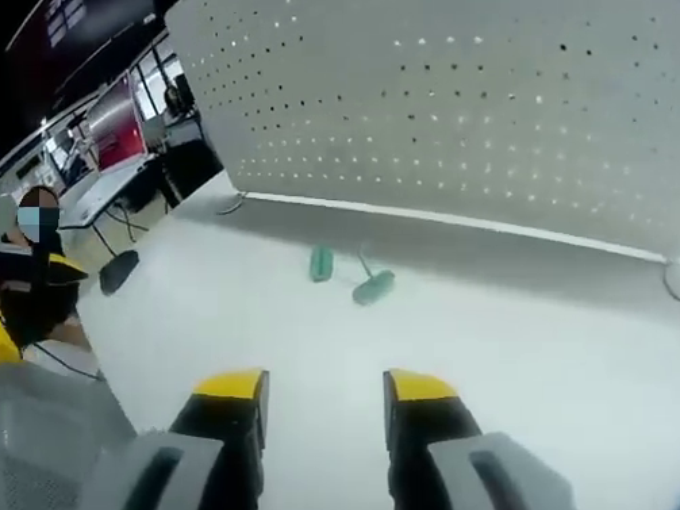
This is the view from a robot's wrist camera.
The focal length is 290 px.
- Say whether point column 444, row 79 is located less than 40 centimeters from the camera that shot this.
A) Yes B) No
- A)
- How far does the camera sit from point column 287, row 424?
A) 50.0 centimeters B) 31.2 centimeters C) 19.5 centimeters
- C)
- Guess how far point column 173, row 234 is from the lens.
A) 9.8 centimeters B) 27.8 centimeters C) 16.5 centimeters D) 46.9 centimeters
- D)
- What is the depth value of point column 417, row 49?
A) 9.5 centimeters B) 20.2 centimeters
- B)
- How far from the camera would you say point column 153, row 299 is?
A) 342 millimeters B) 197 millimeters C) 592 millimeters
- A)
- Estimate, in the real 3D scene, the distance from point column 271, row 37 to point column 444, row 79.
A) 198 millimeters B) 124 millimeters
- A)
